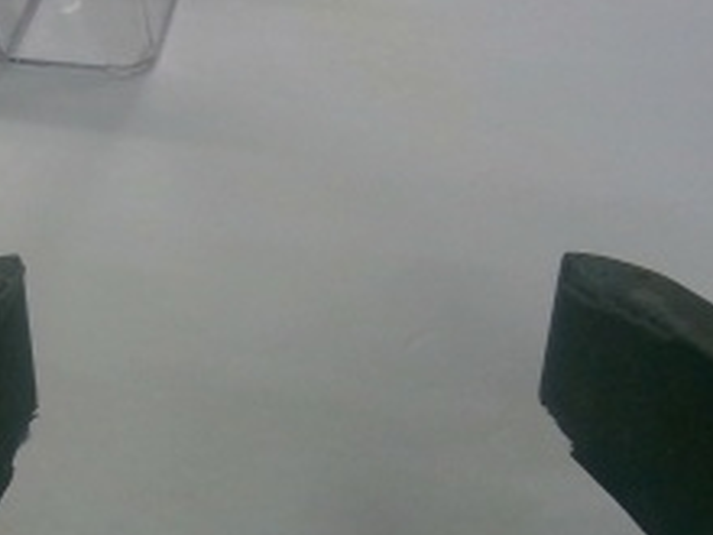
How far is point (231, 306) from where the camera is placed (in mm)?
158

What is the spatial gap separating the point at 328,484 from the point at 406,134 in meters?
0.10

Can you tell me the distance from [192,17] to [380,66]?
0.06 meters

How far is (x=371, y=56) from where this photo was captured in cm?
20.7

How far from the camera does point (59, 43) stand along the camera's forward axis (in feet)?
0.65

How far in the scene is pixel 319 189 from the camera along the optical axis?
179mm

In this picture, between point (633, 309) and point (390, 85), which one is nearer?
point (633, 309)

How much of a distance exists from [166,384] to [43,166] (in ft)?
0.23

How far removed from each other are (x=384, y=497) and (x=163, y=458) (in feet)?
0.15

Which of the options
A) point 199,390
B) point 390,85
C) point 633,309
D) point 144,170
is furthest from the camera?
point 390,85

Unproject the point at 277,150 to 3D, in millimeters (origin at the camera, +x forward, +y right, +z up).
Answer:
(184, -21, 30)

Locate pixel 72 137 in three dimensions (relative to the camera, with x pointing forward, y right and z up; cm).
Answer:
(18.1, -7.6, 3.5)

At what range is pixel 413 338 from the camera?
0.16 m

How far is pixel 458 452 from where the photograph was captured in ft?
0.48

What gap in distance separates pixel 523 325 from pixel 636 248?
36mm

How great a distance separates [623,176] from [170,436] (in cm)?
12.9

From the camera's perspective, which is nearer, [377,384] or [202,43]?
[377,384]

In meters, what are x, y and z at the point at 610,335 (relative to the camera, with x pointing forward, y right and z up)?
(0.090, 0.030, -0.008)

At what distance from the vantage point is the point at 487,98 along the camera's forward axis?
0.660 feet

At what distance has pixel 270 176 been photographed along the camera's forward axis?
0.18 metres

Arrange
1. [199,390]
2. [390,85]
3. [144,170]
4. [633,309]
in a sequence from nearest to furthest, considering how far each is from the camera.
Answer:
[633,309] < [199,390] < [144,170] < [390,85]

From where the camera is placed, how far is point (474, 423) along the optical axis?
14.9cm

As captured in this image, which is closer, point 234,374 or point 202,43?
point 234,374
